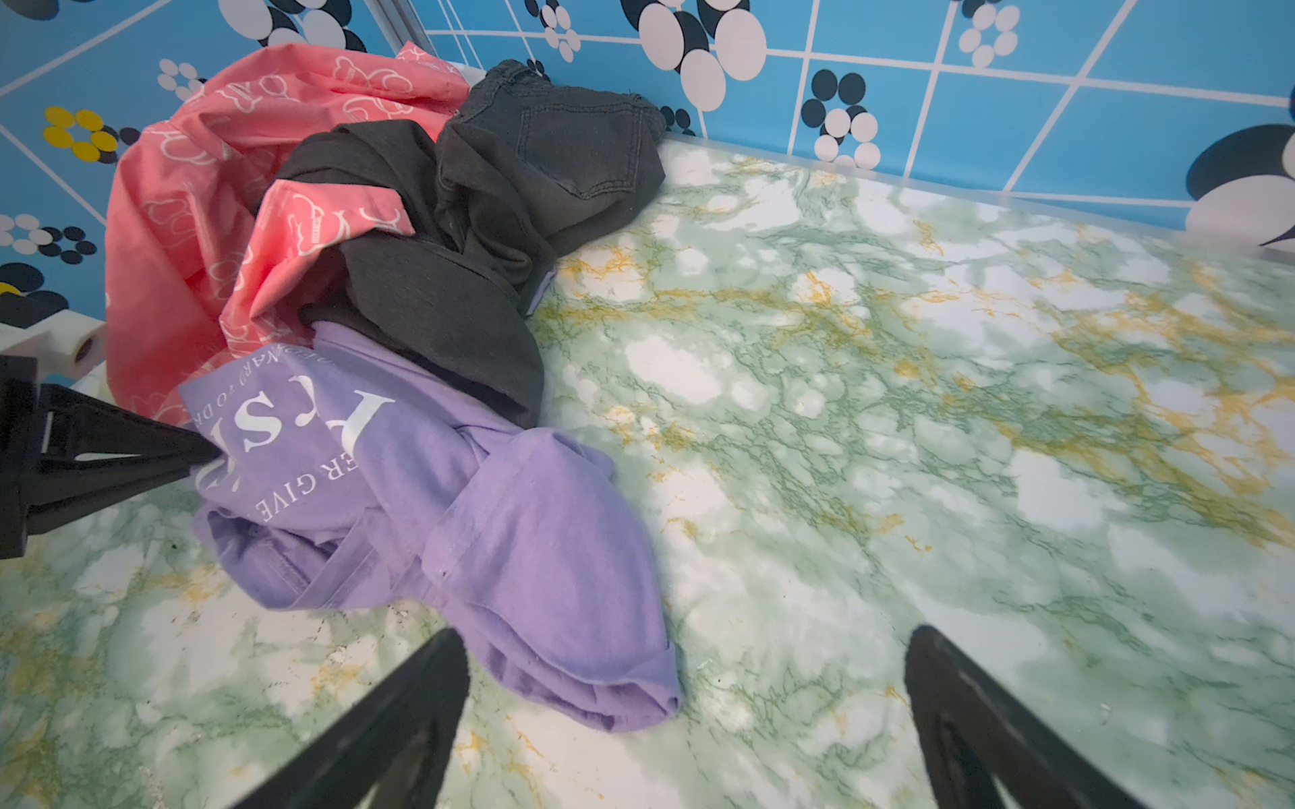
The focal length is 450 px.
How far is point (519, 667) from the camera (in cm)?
23.3
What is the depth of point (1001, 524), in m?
0.25
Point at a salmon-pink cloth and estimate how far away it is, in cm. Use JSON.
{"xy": [209, 279], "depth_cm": 36.7}
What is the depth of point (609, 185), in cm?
39.5
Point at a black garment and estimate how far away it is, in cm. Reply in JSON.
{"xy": [541, 170], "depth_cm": 38.5}
